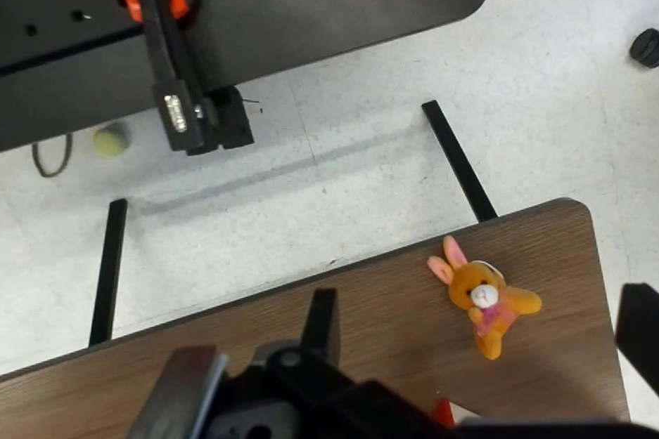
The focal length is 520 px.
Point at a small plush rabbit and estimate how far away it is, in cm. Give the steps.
Location: (495, 303)
Opposite edges: (432, 256), (510, 325)
Size in the image = sqrt((510 - 432)^2 + (325 - 256)^2) = 104 px
True size: about 7.6 cm
Distance = focal length * true size / size in the image = 520 * 7.6 / 104 = 38.0 cm
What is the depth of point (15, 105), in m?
0.339
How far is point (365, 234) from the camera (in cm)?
117.0
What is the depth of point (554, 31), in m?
1.091
